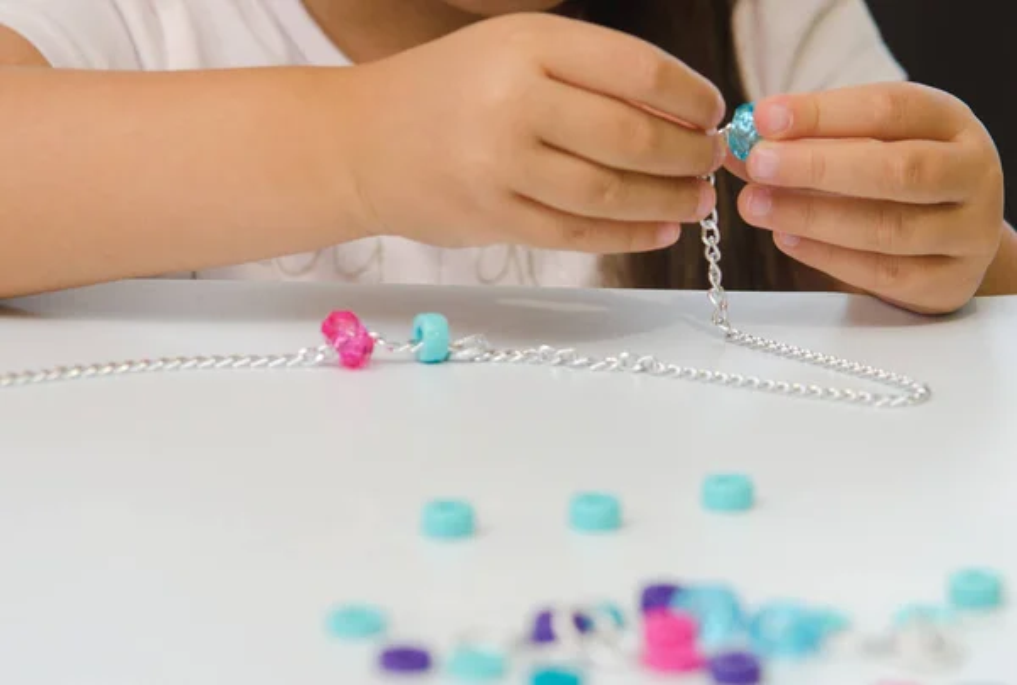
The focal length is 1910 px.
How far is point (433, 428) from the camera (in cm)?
37.5
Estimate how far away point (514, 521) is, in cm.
33.1
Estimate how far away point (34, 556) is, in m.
0.32
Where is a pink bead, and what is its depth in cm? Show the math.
Pixel: (670, 641)
Opposite edges: (650, 611), (689, 672)
Size in the image = sqrt((689 - 650)^2 + (672 - 611)^2) = 72 px
True size ≈ 1.1 cm
Depth = focal length * true size / size in the image = 1910 * 1.1 / 72 = 29.2 cm
